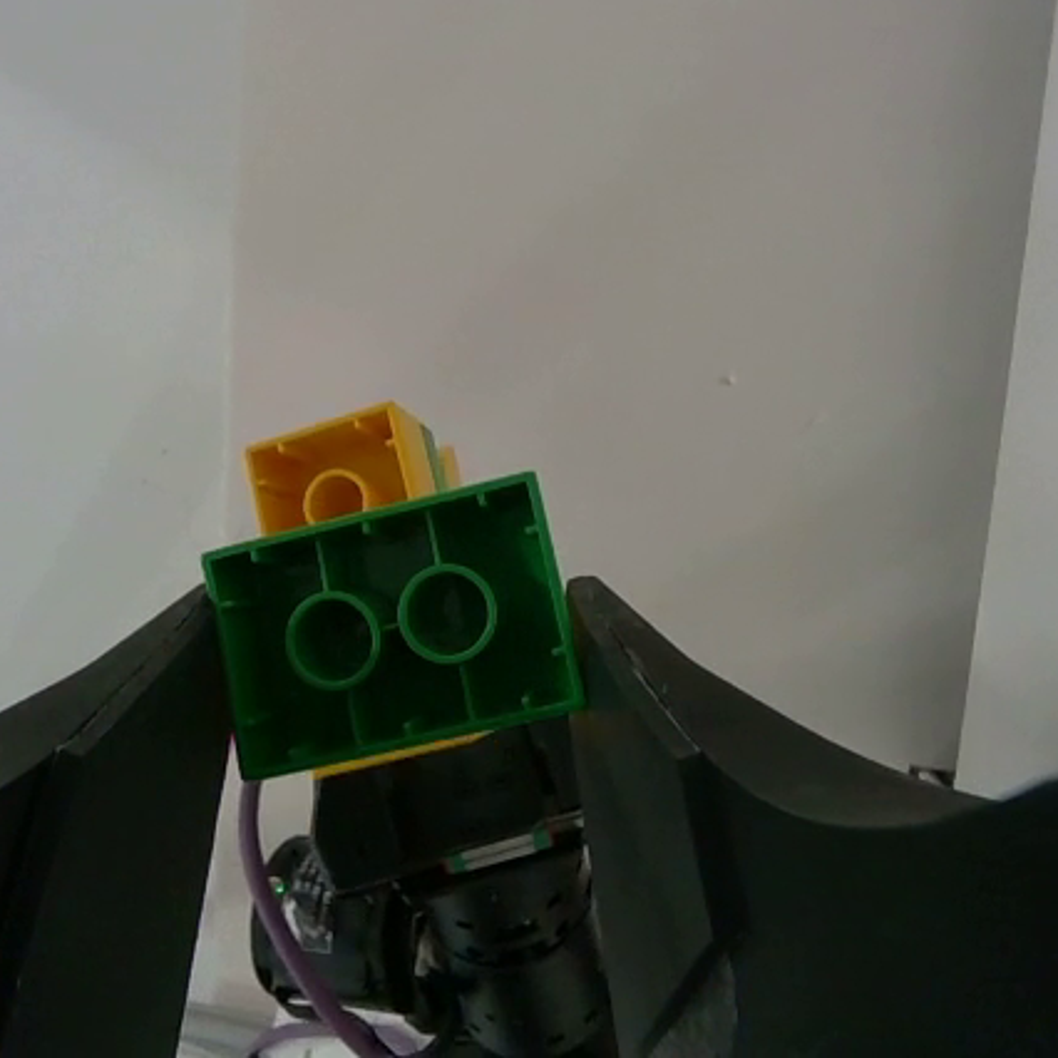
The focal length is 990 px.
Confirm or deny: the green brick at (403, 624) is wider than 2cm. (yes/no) Yes.
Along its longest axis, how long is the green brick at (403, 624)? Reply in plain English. My estimate is 4.7cm.
